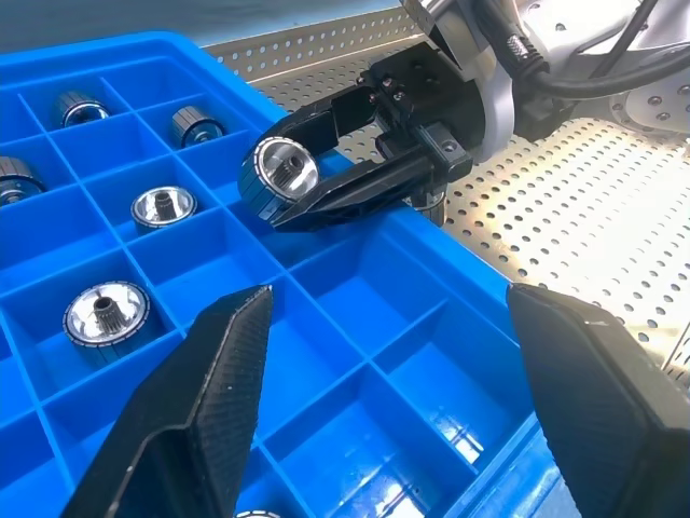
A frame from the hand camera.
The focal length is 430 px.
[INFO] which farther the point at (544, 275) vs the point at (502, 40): the point at (544, 275)
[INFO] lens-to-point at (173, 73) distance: 306 mm
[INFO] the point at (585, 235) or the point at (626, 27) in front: the point at (626, 27)
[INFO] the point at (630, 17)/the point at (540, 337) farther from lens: the point at (630, 17)
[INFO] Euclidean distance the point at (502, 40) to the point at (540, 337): 111 mm
